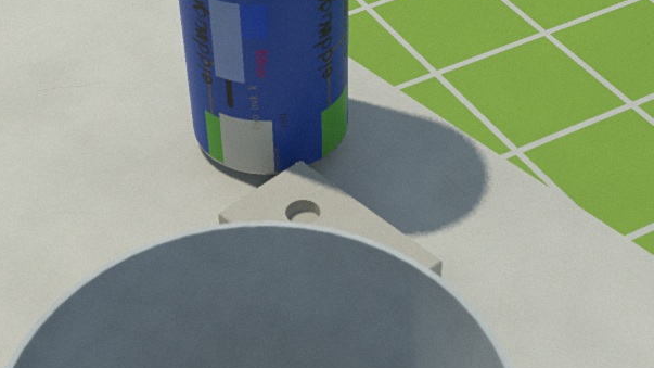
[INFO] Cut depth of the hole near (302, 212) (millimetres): 5
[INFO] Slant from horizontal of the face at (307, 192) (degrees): 0
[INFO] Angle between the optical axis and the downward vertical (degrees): 46
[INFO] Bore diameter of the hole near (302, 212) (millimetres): 11
